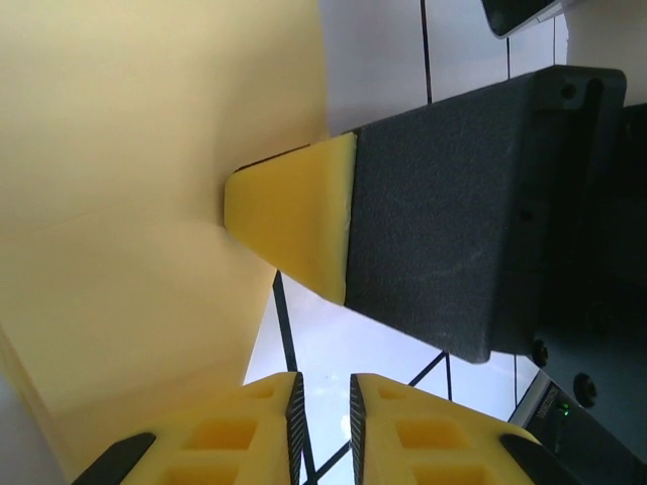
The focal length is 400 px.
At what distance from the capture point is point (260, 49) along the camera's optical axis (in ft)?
0.36

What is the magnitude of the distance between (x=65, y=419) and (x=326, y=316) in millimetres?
78

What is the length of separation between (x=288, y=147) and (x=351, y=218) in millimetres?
49

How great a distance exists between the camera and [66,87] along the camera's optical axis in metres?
0.08

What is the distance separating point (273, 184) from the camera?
8.8 centimetres

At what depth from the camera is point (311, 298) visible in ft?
0.43

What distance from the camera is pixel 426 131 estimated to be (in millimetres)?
73

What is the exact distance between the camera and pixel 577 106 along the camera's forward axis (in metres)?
0.07

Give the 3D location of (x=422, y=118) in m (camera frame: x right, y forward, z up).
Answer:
(0.018, 0.073, 0.023)

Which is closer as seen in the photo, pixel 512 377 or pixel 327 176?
pixel 327 176

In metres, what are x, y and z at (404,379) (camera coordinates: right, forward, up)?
(0.037, 0.177, -0.060)

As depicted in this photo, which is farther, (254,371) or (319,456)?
(319,456)

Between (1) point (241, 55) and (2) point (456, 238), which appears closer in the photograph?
(2) point (456, 238)

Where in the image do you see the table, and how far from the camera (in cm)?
[374,51], 14.5 cm

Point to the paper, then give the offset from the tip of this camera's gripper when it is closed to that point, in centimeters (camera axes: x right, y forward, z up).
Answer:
(152, 152), offset (-4.0, -0.4, 5.5)

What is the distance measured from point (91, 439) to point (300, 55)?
0.372 ft

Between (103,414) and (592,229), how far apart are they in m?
0.11

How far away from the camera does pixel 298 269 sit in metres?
0.09

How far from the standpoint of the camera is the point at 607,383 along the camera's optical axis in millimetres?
71
